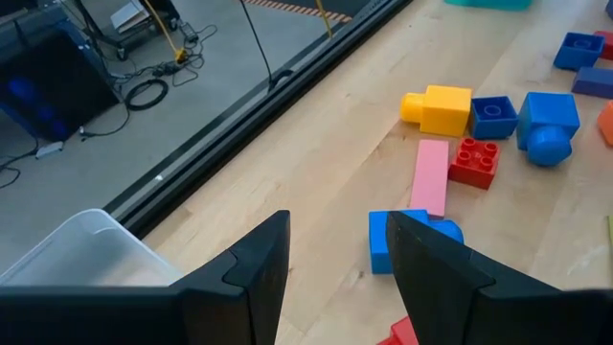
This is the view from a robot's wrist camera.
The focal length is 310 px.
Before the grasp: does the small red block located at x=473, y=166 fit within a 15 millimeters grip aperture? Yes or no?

no

